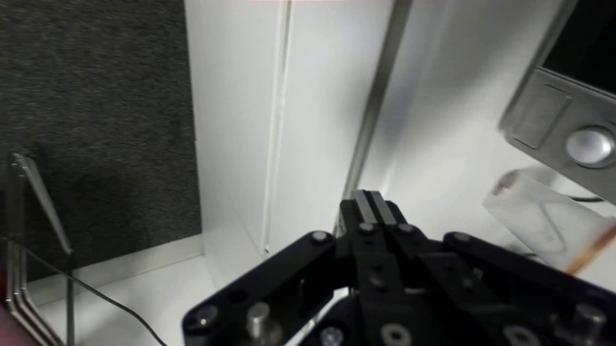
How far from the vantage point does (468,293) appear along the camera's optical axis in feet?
0.287

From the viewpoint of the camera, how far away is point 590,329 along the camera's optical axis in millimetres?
86

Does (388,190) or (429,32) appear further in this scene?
(388,190)

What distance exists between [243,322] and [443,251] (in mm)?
71

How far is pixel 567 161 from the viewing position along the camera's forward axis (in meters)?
0.332

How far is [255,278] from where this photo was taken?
0.101 meters

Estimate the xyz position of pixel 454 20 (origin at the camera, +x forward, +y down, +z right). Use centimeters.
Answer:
(27.7, -12.1, 11.5)

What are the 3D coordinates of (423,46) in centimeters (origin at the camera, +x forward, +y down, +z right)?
(29.2, -10.7, 9.5)

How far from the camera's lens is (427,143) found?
1.198 feet

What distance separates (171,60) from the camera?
1287mm

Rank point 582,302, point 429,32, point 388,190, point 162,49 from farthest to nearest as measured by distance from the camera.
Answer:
point 162,49
point 388,190
point 429,32
point 582,302

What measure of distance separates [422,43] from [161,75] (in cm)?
121.8

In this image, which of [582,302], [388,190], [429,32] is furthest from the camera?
[388,190]

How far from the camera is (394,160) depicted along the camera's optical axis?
1.182 ft

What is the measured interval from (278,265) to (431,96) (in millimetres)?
264

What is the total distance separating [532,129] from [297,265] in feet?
1.126

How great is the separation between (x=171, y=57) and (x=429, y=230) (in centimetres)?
114.2

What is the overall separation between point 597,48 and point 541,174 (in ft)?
0.874

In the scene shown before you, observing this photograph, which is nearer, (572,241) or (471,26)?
(471,26)

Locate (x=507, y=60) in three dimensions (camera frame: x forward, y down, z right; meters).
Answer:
(0.335, -0.109, 0.189)

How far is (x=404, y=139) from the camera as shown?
1.126ft

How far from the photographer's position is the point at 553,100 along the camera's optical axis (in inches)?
12.91

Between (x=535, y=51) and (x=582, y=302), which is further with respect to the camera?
(x=535, y=51)
